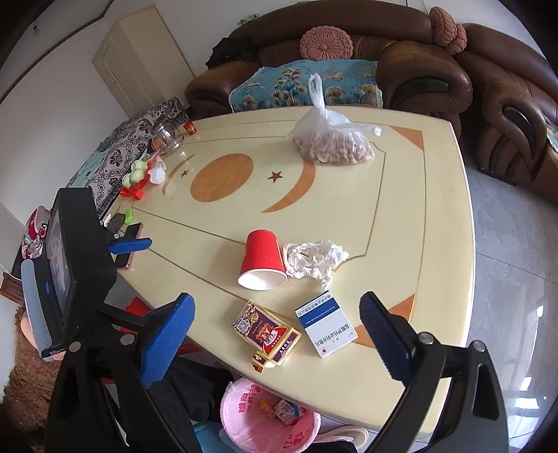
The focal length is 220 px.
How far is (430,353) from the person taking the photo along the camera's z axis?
5.7 cm

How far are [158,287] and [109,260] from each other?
40.8 cm

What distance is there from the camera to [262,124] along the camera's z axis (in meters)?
0.680

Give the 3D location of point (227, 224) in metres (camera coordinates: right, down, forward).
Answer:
(-0.110, -0.022, 0.470)

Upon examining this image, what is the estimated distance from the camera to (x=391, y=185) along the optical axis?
39.2 cm

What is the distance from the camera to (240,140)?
0.660 metres

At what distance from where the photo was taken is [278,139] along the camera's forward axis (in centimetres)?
59.1

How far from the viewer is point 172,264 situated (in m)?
0.463

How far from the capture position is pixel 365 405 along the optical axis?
0.697 ft

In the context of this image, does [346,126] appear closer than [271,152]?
Yes

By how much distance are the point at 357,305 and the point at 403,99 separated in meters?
0.997

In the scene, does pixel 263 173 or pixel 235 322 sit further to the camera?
pixel 263 173

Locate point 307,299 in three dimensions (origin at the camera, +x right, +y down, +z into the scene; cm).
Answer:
(5.0, 10.3, 33.0)

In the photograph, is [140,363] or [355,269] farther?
[355,269]

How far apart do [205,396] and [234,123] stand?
93.2 centimetres

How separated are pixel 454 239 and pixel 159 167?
2.811 ft

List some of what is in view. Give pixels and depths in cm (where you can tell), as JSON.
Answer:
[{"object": "phone", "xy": [134, 230], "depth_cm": 57.2}, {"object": "brown sofa", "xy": [419, 70]}, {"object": "glass jar", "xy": [166, 134]}, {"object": "pink liner", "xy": [269, 418], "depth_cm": 53.0}, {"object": "crumpled white wrapper", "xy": [314, 258], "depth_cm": 33.0}, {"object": "red paper cup", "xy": [262, 260], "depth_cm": 32.0}]

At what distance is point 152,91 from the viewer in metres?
1.819
